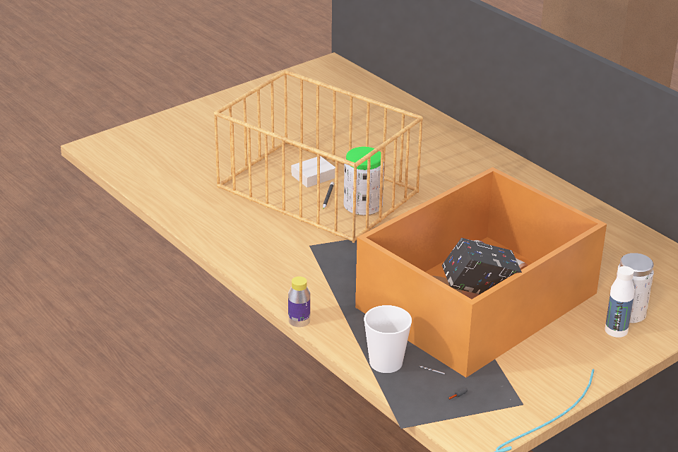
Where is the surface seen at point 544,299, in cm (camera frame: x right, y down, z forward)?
(40.1, 14.2, 261.8)

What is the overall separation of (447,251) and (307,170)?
17.33 inches

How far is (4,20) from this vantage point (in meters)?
5.84

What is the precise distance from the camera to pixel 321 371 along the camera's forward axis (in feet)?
12.69

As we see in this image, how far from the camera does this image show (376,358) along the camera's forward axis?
2.52m

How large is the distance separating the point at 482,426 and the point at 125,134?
4.302 ft

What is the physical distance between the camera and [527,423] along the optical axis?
2.42 meters

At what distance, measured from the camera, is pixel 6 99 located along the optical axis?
17.159 ft

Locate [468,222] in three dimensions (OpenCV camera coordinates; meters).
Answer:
(0.275, -0.008, 2.851)

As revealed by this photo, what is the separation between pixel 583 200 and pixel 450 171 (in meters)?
0.32

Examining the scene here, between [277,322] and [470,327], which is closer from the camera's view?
[470,327]

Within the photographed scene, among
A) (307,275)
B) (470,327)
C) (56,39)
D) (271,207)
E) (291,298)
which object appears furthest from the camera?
(56,39)

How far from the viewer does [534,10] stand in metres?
6.01

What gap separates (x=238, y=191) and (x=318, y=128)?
267 mm

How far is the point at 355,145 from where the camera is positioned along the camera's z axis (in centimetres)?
326.2

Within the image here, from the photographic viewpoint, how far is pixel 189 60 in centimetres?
554.2

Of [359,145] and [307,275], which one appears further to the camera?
[359,145]

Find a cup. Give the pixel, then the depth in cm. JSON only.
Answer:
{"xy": [387, 337], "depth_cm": 247.6}
